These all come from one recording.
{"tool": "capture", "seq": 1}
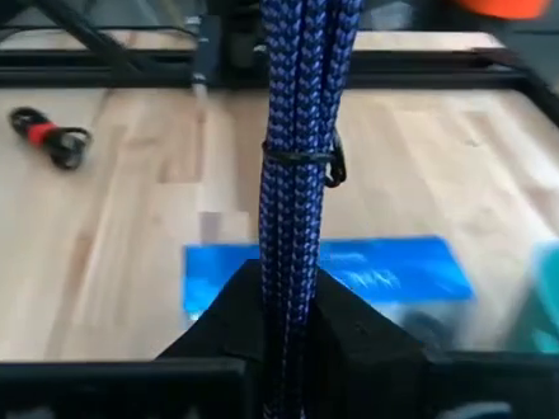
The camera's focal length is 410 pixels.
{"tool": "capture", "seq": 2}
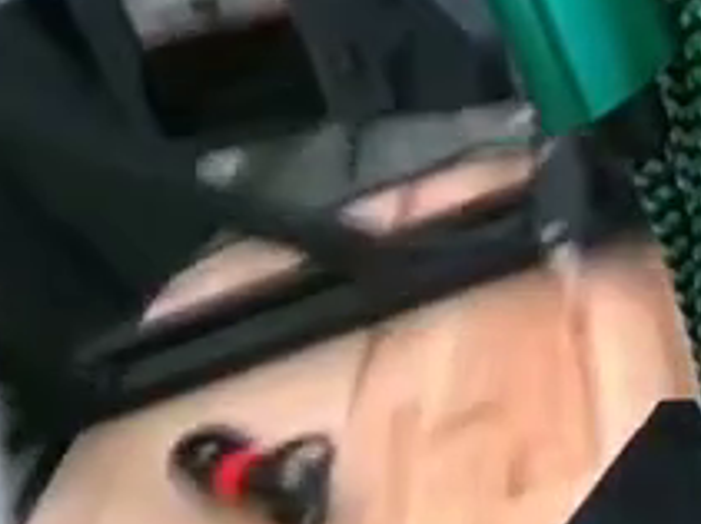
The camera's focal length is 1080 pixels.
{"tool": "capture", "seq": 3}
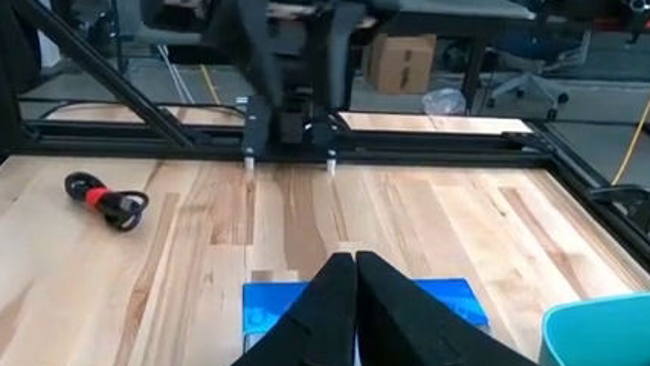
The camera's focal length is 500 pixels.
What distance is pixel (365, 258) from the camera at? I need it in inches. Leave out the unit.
4.0
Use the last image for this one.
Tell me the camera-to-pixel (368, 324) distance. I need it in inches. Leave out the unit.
3.4
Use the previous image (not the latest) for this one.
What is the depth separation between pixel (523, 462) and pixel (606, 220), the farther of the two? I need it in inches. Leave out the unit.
4.4
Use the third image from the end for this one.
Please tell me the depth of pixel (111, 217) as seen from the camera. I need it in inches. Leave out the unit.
13.7
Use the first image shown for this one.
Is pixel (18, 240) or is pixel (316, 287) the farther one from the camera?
pixel (18, 240)
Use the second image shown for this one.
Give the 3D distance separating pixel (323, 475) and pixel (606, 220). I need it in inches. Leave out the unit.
7.9
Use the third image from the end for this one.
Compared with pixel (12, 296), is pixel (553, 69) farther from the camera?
yes
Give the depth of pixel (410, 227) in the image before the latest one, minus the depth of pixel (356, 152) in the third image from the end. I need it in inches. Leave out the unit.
7.6
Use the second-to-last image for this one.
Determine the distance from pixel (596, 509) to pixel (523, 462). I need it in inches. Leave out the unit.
14.9
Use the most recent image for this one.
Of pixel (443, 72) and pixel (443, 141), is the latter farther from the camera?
no
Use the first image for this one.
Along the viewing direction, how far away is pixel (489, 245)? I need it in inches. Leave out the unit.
14.5
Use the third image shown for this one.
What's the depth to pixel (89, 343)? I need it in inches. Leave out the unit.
14.7
